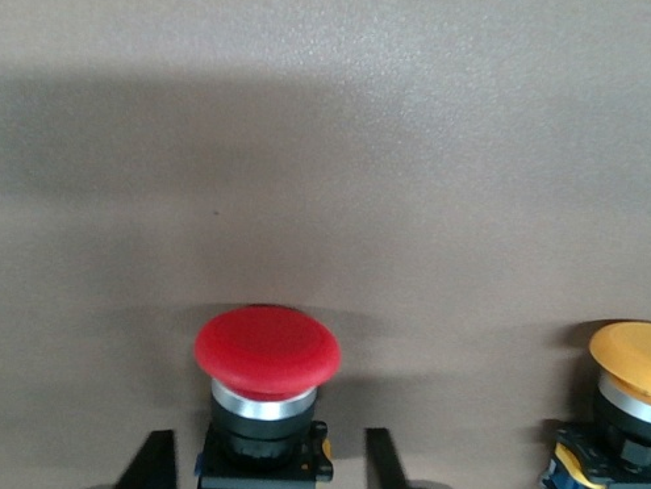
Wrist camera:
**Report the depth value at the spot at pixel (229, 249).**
Approx. 14.2 centimetres.

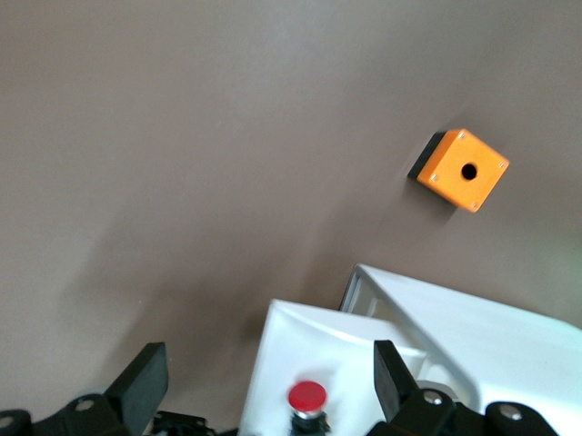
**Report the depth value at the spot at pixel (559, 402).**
Approx. 22.7 centimetres.

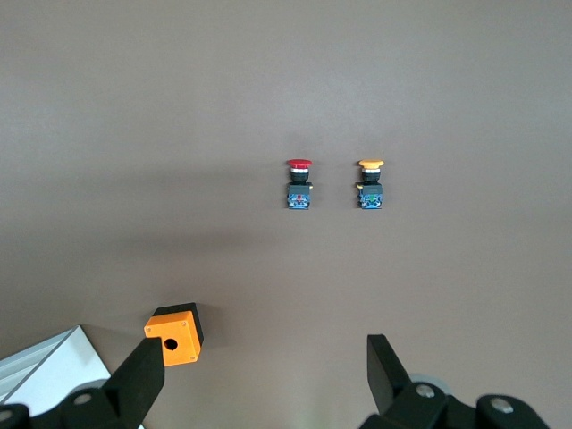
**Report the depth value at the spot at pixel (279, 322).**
Approx. 62.9 centimetres.

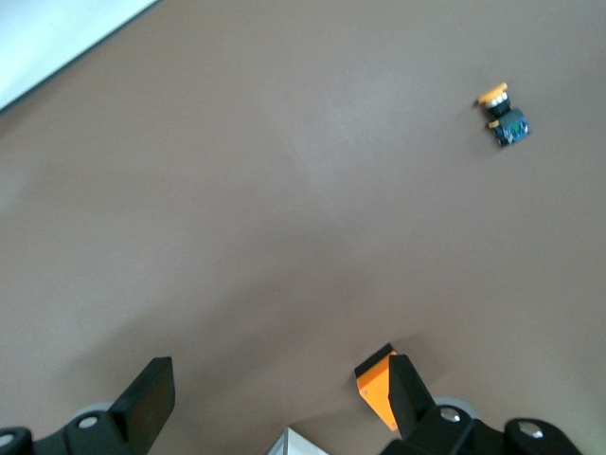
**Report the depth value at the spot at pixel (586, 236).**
Approx. 53.7 centimetres.

